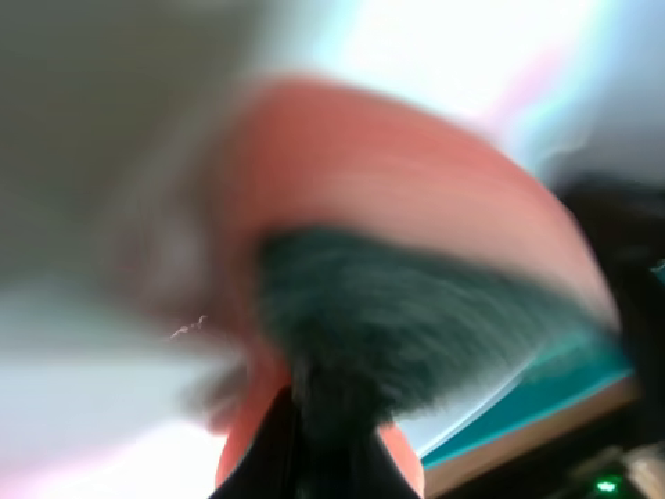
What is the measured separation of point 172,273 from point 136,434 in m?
0.044

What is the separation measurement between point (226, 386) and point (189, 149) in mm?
55

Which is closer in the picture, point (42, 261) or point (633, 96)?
point (42, 261)

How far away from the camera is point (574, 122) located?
0.091 metres

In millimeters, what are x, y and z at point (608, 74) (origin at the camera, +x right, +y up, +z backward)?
(52, 33, -86)

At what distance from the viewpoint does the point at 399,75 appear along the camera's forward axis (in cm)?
6.7

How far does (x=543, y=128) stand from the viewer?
0.288 feet

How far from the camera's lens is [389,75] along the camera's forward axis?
0.219ft

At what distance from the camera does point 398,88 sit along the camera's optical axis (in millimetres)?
69

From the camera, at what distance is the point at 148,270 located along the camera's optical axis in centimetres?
6.9

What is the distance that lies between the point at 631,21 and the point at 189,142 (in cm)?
8.3

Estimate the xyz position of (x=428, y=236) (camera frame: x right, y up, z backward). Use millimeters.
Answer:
(17, 2, -83)

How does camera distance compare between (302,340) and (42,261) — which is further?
(302,340)

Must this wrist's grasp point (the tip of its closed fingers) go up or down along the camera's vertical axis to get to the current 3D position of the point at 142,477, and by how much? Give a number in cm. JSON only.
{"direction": "down", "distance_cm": 2.0}

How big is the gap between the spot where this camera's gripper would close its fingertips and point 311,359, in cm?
2.0

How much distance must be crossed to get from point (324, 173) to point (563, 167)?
5.7cm

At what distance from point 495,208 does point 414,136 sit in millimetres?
25

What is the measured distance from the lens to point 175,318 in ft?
0.253

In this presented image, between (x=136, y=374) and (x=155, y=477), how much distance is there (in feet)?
0.131

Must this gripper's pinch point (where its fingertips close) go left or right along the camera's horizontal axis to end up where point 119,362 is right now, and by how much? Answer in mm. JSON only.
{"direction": "left", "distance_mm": 33}

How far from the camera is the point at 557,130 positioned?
90mm

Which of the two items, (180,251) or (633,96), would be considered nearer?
(180,251)

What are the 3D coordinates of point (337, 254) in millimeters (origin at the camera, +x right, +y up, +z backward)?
(1, -1, -79)

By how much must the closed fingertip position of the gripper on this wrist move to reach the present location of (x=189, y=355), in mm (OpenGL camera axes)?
(-23, 14, 11)

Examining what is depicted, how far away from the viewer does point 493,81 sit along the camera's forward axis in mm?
75
